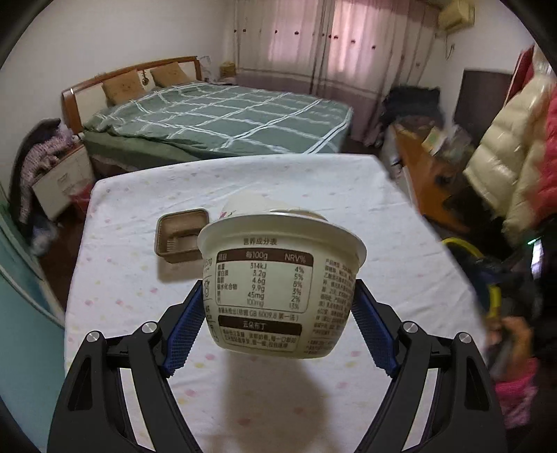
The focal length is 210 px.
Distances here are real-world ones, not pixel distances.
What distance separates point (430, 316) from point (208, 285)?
28.6 cm

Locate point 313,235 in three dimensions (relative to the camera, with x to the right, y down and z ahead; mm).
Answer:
(14, 2, 80)

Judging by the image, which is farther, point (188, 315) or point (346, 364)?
point (346, 364)

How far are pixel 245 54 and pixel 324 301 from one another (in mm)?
3602

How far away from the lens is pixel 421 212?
0.696 meters

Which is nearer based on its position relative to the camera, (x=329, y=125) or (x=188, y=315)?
(x=188, y=315)

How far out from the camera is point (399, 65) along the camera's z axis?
5.989 feet

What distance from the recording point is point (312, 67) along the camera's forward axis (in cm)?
229.4

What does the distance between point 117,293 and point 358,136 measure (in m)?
3.058

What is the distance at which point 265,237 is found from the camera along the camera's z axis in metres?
0.080

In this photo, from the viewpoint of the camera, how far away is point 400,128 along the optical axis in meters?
1.650

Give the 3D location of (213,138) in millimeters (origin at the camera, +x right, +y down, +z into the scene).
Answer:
(-298, -428, 917)

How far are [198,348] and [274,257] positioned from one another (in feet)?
0.532

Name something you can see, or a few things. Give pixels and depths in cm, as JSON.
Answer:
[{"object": "white pudding cup", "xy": [279, 286], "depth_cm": 7.5}, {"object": "brown plastic tray", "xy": [179, 235], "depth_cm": 26.7}, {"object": "green checked cover", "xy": [216, 118], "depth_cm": 117.8}, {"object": "white spotted tablecloth", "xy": [139, 296], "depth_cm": 20.1}]

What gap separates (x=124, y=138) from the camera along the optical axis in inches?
40.62

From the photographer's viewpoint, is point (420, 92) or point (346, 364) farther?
point (420, 92)

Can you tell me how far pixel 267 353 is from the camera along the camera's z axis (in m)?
0.073

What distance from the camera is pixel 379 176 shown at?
0.425 meters
